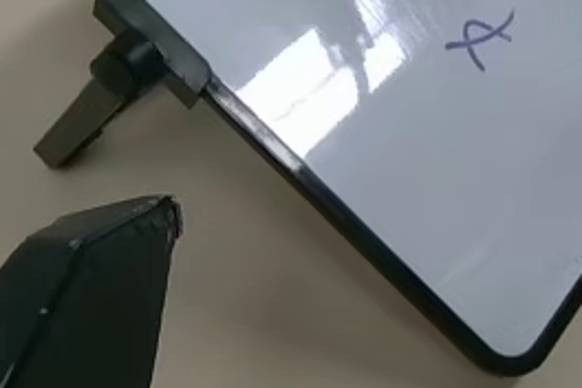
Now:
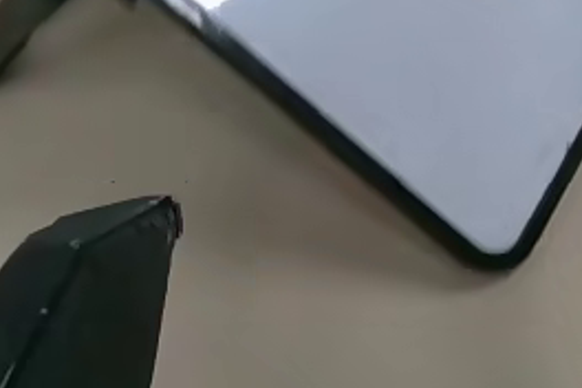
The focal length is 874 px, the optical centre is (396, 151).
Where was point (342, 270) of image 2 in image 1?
[364, 364]
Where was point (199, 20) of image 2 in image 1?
[250, 126]
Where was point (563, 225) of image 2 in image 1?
[576, 339]
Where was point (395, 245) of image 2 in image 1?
[415, 345]
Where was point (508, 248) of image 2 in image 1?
[523, 351]
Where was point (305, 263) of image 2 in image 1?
[330, 355]
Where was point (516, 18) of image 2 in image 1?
[544, 141]
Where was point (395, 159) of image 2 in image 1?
[419, 264]
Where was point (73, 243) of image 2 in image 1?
on the gripper
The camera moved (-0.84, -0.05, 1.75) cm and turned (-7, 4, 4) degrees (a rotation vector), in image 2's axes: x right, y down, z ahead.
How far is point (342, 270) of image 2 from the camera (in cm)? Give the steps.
Same point in image 1: (364, 364)
Lens distortion: small
Corrected for the turn = (364, 364) rotated by (7, -4, -4) degrees = (315, 258)
Parallax in x = 315 − 342 = -27 px
Pixels from centre = 315 − 396 = -81 px
Depth = (focal length × move right − pixels from centre × move ahead) ÷ parallax = (874 × (-0.84) − (-81) × 1.75) ÷ (-27) = (-734.16 − (-141.75)) ÷ (-27) = -592.41 ÷ (-27) = 21.9 cm
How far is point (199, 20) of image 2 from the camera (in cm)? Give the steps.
Same point in image 1: (250, 126)
Lens distortion: small
Corrected for the turn = (250, 126) rotated by (7, -4, -4) degrees = (179, 30)
Parallax in x = 179 − 199 = -20 px
Pixels from centre = 179 − 396 = -217 px
Depth = (focal length × move right − pixels from centre × move ahead) ÷ parallax = (874 × (-0.84) − (-217) × 1.75) ÷ (-20) = (-734.16 − (-379.75)) ÷ (-20) = -354.41 ÷ (-20) = 17.7 cm
